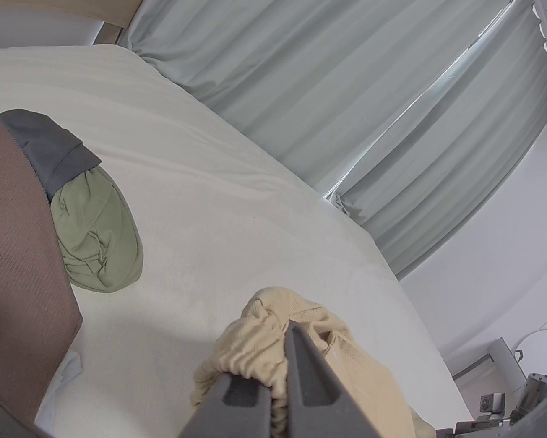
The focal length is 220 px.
Query: Measure how far pixel (x=233, y=235) and pixel (x=86, y=193) are from each other. I need it in cm. A rough figure will do. Reply in plain English.
Result: Close to 25 centimeters.
Query: what is distance of pixel (x=233, y=235) to the camera
I need it in cm. A rough figure will do. Reply in plain English.
Result: It's 40 centimeters away.
Query: the camera and pixel (x=86, y=193) less than 35 centimeters apart?
Result: yes
Query: In this photo, does pixel (x=420, y=108) lie less than 200 centimeters from the point the shot was taken from?
Result: yes
Query: Checking: how far is pixel (x=245, y=38) from my camera right now? I need it in cm. A rough figure will do. Reply in plain English.
Result: The camera is 79 centimeters from pixel (x=245, y=38).
